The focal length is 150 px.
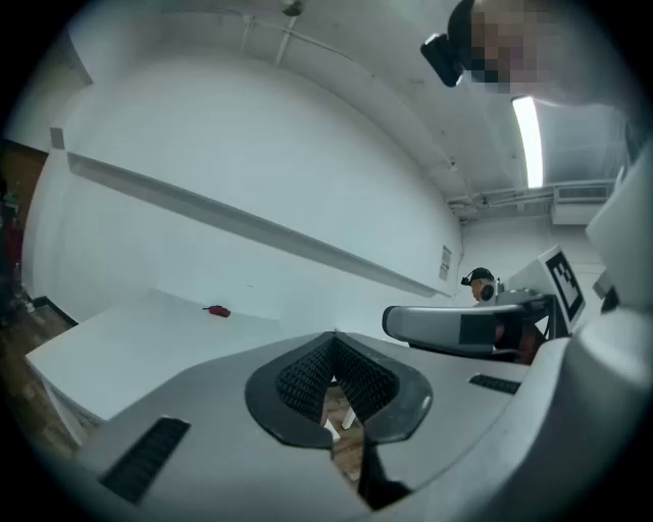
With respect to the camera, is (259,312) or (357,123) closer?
(259,312)

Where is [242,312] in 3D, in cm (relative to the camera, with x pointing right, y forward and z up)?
(-60.6, 97.3, -37.1)

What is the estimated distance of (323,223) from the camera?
3.479 feet

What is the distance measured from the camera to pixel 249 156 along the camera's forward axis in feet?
2.64

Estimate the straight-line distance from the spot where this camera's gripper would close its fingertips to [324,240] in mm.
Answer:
978

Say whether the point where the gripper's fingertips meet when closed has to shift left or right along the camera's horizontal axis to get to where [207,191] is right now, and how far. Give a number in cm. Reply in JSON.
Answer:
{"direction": "left", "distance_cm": 70.0}

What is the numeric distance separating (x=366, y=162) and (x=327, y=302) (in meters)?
1.28

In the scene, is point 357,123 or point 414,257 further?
point 414,257

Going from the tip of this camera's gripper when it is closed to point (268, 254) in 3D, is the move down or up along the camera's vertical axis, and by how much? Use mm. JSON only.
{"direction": "up", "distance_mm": 92}

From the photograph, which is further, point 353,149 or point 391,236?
point 391,236

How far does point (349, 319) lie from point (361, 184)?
1.21m

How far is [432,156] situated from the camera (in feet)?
4.63

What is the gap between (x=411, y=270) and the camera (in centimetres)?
158.9

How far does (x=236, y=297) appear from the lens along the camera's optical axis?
951 mm

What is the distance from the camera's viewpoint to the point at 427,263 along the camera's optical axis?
1.75 meters

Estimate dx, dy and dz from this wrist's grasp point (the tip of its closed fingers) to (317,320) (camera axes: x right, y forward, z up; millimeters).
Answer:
(-96, 1122, -454)

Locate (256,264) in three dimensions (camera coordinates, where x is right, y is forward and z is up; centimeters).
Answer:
(-49.2, 99.9, -3.2)

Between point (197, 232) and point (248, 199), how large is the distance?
41.3 centimetres

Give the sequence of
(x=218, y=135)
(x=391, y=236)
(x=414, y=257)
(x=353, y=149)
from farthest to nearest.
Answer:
(x=414, y=257) → (x=391, y=236) → (x=353, y=149) → (x=218, y=135)

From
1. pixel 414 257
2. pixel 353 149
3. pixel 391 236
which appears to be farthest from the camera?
pixel 414 257

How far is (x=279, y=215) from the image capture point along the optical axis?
911 millimetres

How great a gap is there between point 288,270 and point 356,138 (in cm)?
131.6

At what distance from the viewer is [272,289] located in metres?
1.06

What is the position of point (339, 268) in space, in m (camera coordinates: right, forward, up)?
(0.091, 1.285, -0.073)

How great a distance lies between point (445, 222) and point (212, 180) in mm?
2789

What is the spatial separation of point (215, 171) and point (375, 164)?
51.50 inches

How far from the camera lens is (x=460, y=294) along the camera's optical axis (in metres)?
2.25
